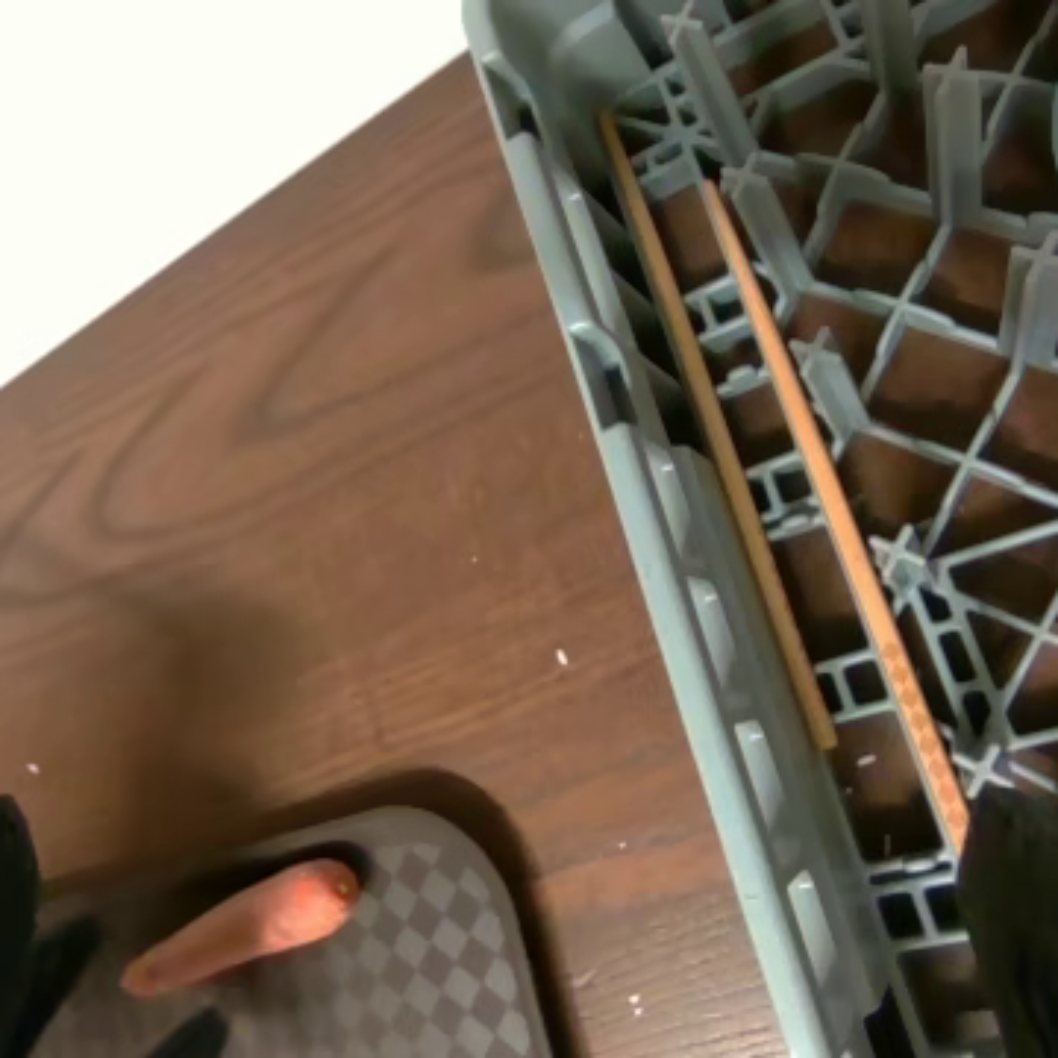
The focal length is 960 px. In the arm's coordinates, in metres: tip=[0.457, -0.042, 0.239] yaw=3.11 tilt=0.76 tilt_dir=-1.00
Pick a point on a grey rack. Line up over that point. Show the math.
Grey rack: at (938, 86)
Going straight down, the gripper lands at: (805, 762)
Gap right in the picture ≈ 0.047 m
Gap up in the picture ≈ 0.169 m
Picture right, in the arm's axes = (cos(yaw), sin(yaw)) = (cos(3.11), sin(3.11)) = (-1.000, 0.032)
Picture up, in the arm's axes = (-sin(yaw), cos(yaw)) = (-0.032, -1.000)
Move = gap right × picture right + gap up × picture up = 0.047 × (-1.000, 0.032) + 0.169 × (-0.032, -1.000) = (-0.052, -0.167) m
New position = tip + move = (0.457, -0.042) + (-0.052, -0.167) = (0.405, -0.209) m
Distance to move = √((-0.052)² + (-0.167)²) = 0.175 m
Lined up before moving (within 0.02 m)? 0.175 ≥ 0.02, so no
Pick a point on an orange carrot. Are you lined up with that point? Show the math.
Orange carrot: at (292, 909)
Going straight down, the gripper lands at: (805, 762)
Gap right in the picture ≈ -0.193 m
Gap up in the picture ≈ -0.064 m
Picture right, in the arm's axes = (cos(yaw), sin(yaw)) = (cos(3.11), sin(3.11)) = (-1.000, 0.032)
Picture up, in the arm's axes = (-sin(yaw), cos(yaw)) = (-0.032, -1.000)
Move = gap right × picture right + gap up × picture up = -0.193 × (-1.000, 0.032) + (-0.064) × (-0.032, -1.000) = (0.195, 0.058) m
New position = tip + move = (0.457, -0.042) + (0.195, 0.058) = (0.652, 0.016) m
Distance to move = √(0.195² + 0.058²) = 0.203 m
Lined up (within 0.02 m)? 0.203 ≥ 0.02, so no
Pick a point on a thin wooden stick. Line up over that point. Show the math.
Thin wooden stick: at (665, 283)
Going straight down, the gripper lands at: (805, 762)
Gap right in the picture ≈ -0.044 m
Gap up in the picture ≈ 0.161 m
Picture right, in the arm's axes = (cos(yaw), sin(yaw)) = (cos(3.11), sin(3.11)) = (-1.000, 0.032)
Picture up, in the arm's axes = (-sin(yaw), cos(yaw)) = (-0.032, -1.000)
Move = gap right × picture right + gap up × picture up = -0.044 × (-1.000, 0.032) + 0.161 × (-0.032, -1.000) = (0.039, -0.162) m
New position = tip + move = (0.457, -0.042) + (0.039, -0.162) = (0.496, -0.204) m
Distance to move = √(0.039² + (-0.162)²) = 0.167 m
Lined up before moving (within 0.02 m)? 0.167 ≥ 0.02, so no
